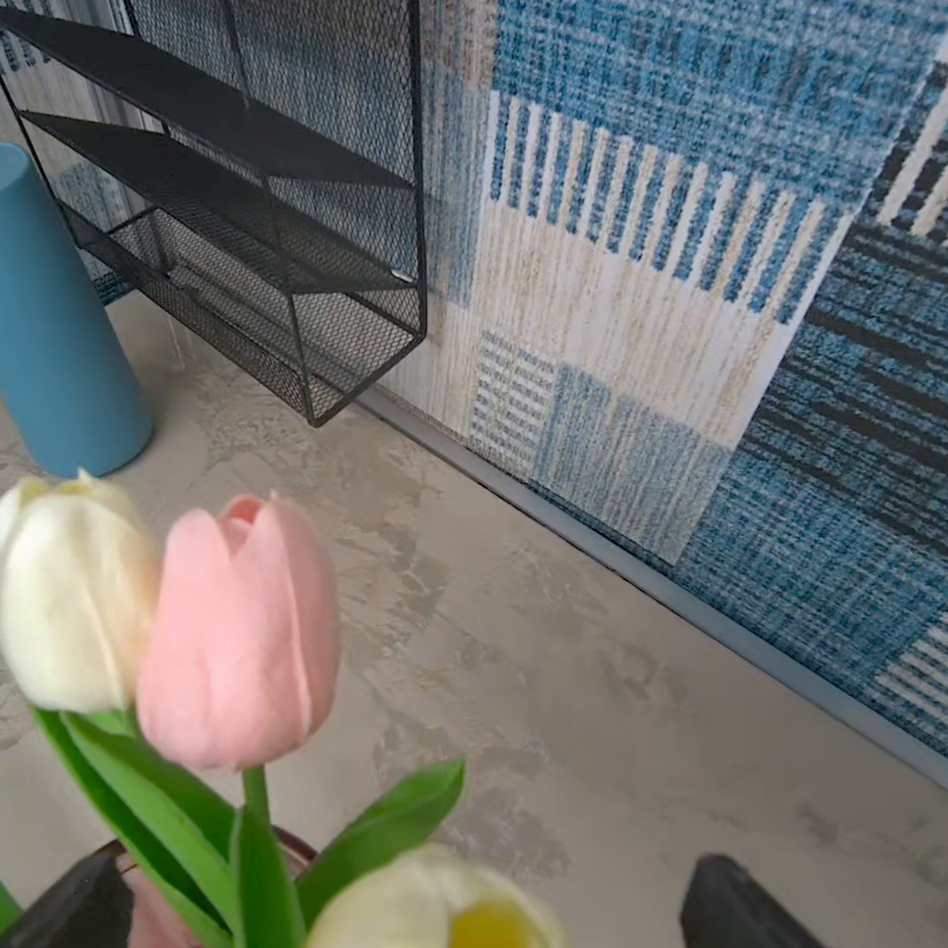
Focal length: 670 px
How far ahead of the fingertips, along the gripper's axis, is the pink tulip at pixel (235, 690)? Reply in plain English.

0.025 metres.

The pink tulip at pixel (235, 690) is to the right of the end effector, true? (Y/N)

N

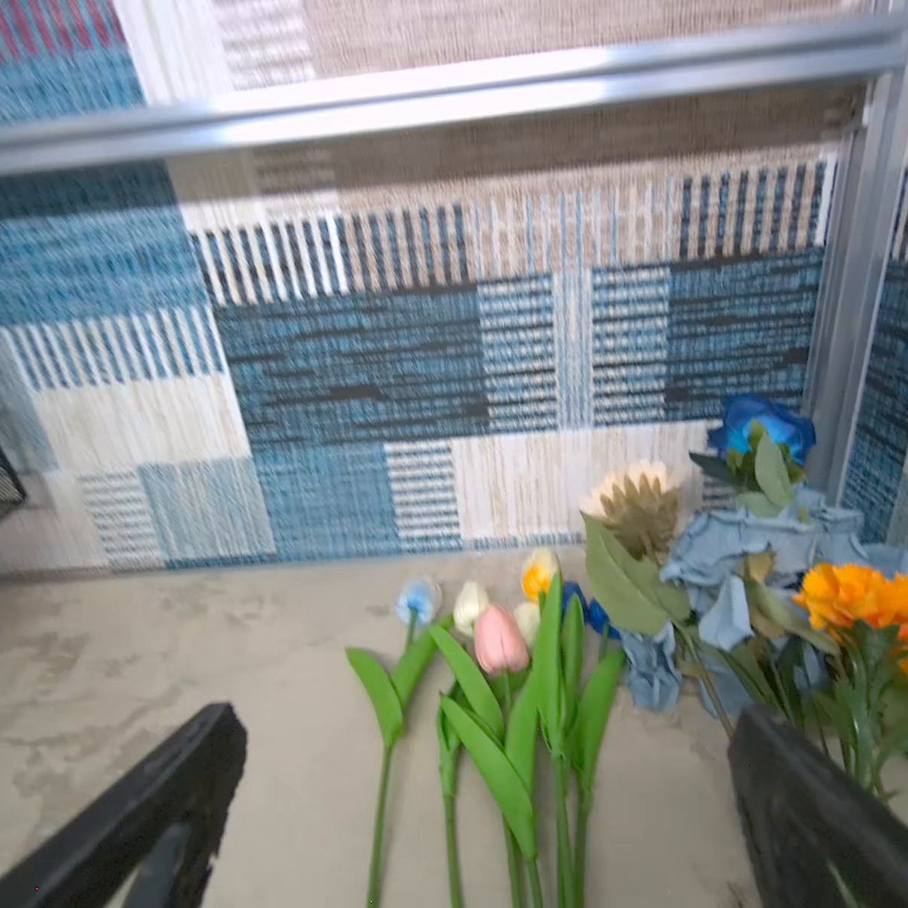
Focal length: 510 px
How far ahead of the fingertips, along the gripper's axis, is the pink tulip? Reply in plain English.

0.194 metres.

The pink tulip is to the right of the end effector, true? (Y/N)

Y

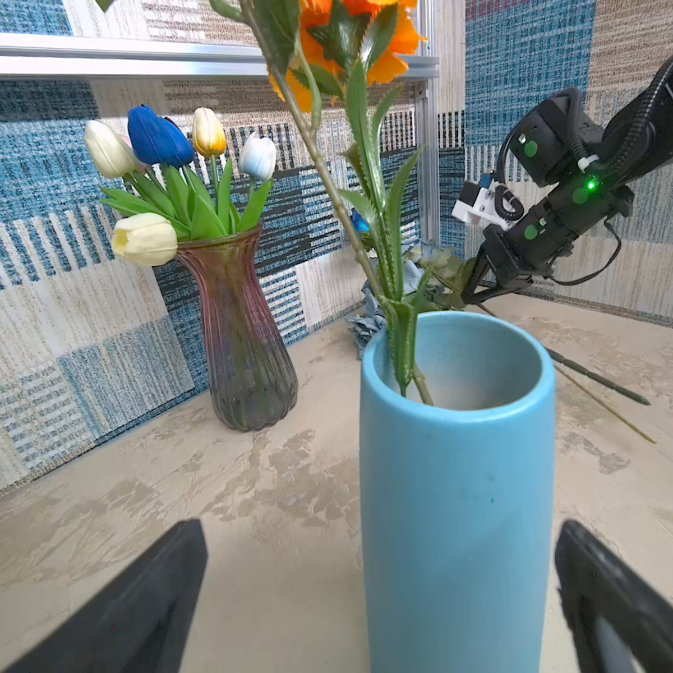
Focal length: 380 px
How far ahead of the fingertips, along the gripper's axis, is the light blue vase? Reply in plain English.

0.024 metres.

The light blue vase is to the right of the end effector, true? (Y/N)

Y

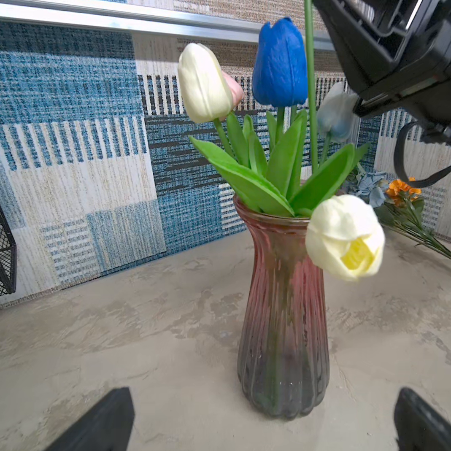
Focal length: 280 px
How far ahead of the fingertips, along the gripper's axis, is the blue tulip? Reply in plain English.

0.121 metres.

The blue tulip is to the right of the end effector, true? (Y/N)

Y

